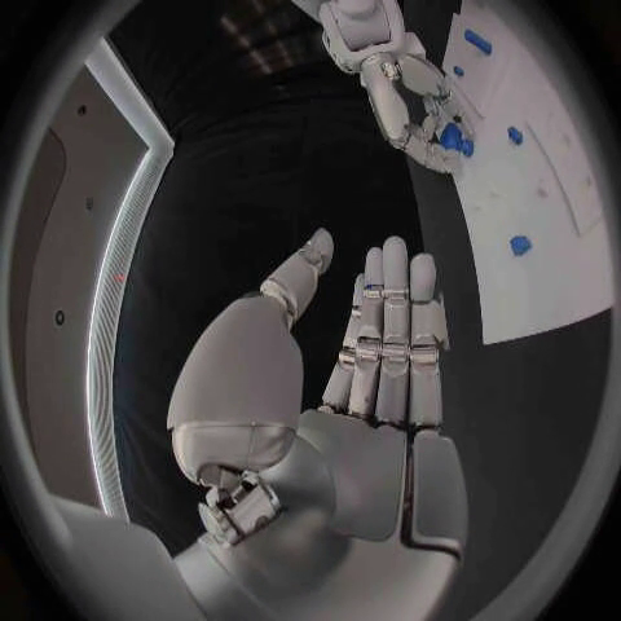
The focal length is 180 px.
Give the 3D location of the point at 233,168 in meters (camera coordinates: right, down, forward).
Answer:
(-0.476, -0.673, 0.865)

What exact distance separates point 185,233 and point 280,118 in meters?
0.88

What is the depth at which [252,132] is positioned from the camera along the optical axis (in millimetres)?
929

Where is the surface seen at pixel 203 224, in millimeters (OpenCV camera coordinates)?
(-578, -363, 790)

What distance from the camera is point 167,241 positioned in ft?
2.58

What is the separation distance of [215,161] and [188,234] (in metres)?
0.47

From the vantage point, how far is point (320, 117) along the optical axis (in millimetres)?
848

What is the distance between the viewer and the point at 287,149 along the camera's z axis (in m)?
0.86

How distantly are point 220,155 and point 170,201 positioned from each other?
415 mm

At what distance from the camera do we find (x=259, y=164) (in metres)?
0.85

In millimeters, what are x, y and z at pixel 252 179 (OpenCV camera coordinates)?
(-329, -570, 833)

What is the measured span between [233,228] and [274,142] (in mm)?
535

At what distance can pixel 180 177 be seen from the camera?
90.3 centimetres

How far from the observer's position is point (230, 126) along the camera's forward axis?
96.9 cm

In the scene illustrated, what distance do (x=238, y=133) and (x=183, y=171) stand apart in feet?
1.49

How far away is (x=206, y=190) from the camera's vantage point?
33.27 inches

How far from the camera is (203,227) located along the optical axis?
78.7cm

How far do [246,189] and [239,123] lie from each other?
2.102 ft
